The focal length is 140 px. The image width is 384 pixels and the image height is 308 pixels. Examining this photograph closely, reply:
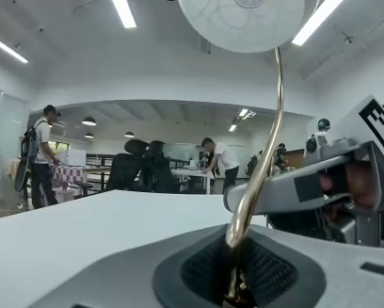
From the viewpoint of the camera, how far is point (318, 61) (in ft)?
6.24

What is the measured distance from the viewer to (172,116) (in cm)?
532.1

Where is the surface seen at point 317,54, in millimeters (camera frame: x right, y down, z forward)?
(2403, -2159, 1817)

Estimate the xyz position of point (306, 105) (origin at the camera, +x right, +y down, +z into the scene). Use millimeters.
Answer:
(2563, -1196, 2490)

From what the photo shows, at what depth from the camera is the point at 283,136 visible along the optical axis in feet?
13.15

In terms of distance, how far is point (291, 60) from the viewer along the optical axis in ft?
7.55

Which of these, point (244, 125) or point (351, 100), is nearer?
point (351, 100)

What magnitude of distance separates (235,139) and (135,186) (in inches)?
153.44

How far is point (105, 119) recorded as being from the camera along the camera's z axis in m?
5.79

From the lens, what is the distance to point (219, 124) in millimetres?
5086

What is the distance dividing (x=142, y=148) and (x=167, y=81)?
193.6cm

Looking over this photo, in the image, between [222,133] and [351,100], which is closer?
[351,100]

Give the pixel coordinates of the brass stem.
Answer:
(264, 165)

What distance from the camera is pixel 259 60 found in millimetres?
2658

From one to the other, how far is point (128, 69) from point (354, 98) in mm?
4634

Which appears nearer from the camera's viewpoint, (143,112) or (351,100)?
(351,100)

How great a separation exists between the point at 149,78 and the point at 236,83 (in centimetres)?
183.0

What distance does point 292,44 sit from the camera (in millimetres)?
1827
